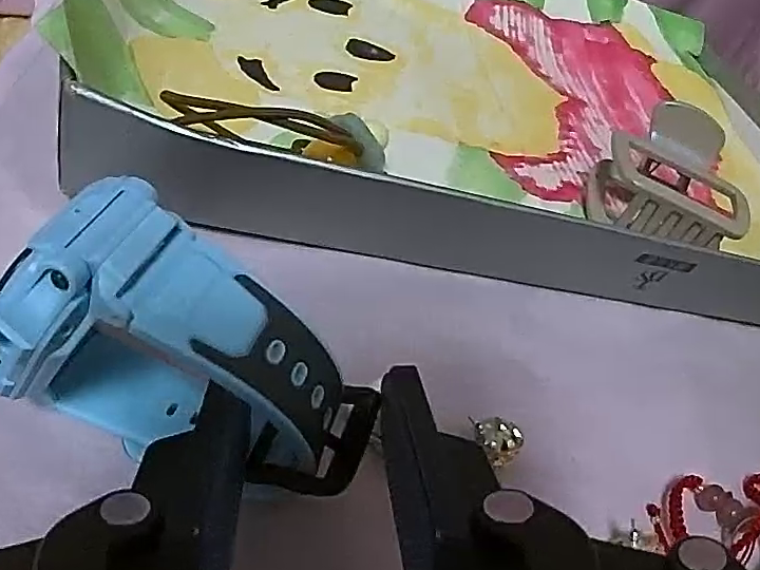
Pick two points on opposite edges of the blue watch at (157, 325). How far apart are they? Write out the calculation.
Real span ≈ 6.2 cm
Endpoints: (11, 262), (338, 404)
Apparent span = √((338 − 11)² + (404 − 262)²) = 357 px
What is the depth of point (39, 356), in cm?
10.4
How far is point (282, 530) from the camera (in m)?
0.124
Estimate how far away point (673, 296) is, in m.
0.195
